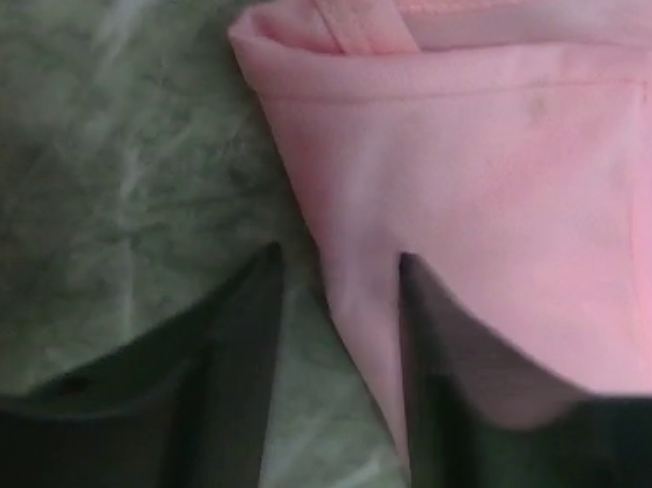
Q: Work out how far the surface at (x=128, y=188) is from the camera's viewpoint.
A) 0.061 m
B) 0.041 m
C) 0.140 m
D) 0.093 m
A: C) 0.140 m
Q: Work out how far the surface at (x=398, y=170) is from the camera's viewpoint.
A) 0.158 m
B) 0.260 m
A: A) 0.158 m
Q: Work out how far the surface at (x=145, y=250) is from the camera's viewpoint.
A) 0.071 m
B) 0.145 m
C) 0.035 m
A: B) 0.145 m
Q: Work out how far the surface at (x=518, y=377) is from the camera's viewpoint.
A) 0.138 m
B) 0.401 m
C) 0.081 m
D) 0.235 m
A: C) 0.081 m
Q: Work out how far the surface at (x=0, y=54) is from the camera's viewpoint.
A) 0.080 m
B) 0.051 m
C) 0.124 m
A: C) 0.124 m
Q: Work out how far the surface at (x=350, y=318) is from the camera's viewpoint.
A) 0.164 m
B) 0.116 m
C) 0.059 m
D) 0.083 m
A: A) 0.164 m
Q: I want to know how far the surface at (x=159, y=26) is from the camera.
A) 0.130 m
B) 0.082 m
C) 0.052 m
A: A) 0.130 m
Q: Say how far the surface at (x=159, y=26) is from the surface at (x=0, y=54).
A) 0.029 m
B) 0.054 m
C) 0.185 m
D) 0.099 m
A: A) 0.029 m
